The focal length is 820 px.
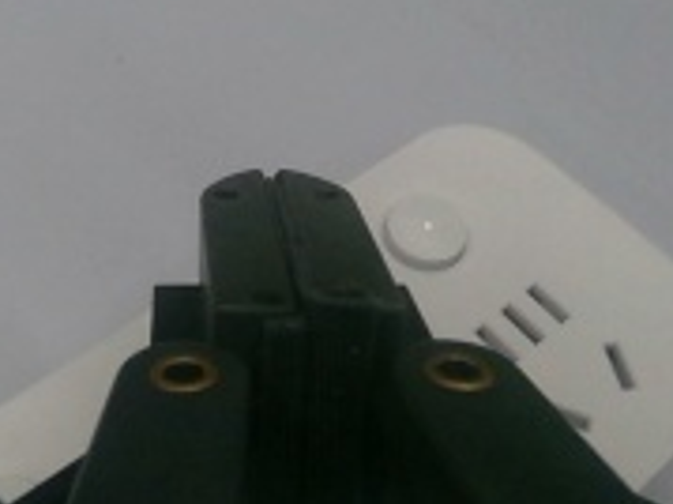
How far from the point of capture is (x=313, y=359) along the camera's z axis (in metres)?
0.077

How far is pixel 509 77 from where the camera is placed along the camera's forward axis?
224 mm

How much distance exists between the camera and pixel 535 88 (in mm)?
223

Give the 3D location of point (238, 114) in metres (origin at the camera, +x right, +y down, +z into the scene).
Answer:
(-0.025, -0.035, 0.204)

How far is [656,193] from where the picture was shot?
0.209 metres

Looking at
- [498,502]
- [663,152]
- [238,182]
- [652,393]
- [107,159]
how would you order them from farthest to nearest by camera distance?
1. [663,152]
2. [107,159]
3. [652,393]
4. [238,182]
5. [498,502]

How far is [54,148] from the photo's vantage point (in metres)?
0.189

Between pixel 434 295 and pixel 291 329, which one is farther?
pixel 434 295

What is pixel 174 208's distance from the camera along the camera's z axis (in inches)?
7.30

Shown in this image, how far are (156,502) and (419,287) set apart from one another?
9.6 centimetres

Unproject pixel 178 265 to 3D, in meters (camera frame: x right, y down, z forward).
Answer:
(-0.035, 0.003, 0.178)

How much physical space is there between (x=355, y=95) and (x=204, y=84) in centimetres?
3.9

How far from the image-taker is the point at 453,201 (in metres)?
0.159

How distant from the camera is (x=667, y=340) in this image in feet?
0.494

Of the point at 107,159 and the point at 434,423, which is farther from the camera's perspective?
the point at 107,159

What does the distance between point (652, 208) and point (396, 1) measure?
0.283 feet

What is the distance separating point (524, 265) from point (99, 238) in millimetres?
89

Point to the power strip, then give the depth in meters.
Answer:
[588, 302], 0.152 meters
